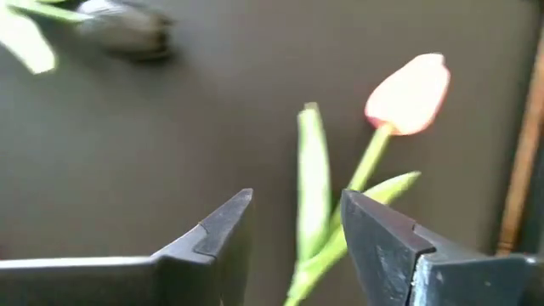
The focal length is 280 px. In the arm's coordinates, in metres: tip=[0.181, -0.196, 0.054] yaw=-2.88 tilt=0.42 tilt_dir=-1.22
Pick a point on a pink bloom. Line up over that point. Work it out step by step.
Pink bloom: pixel (409, 93)
Spot straight below the gripper: (297, 189)
Offset right in the picture ~ 0.062 m
Offset up in the picture ~ 0.055 m
Picture right, in the arm's axes = (cos(yaw), sin(yaw)) = (cos(-2.88), sin(-2.88)) = (-0.966, -0.259)
Picture up, in the arm's axes = (-sin(yaw), cos(yaw)) = (0.259, -0.966)
Move = offset right * picture right + offset up * picture up = 0.062 * (-0.966, -0.259) + 0.055 * (0.259, -0.966) = (-0.046, -0.069) m
New position = tip + move = (0.181, -0.196) + (-0.046, -0.069) = (0.135, -0.265) m
Length of the move = sqrt((-0.046)**2 + (-0.069)**2) = 0.083 m
Already lined up (within 0.02 m)? 0.083 >= 0.02, so no
